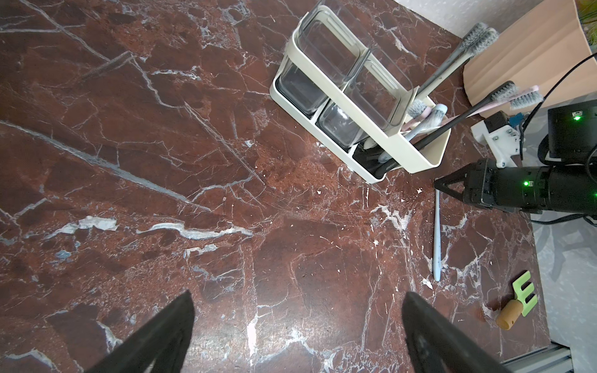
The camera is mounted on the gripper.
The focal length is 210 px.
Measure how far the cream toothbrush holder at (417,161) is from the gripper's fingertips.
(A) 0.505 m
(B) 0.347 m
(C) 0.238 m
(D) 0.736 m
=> (C)
